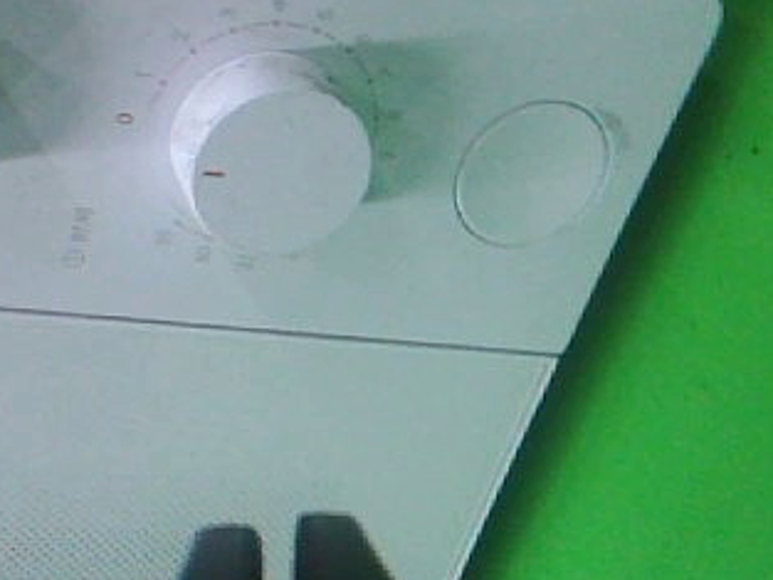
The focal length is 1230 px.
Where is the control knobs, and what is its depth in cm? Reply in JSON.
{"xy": [272, 151], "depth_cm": 22.8}
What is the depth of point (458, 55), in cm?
24.4
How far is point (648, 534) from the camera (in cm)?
28.3
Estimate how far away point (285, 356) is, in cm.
27.4
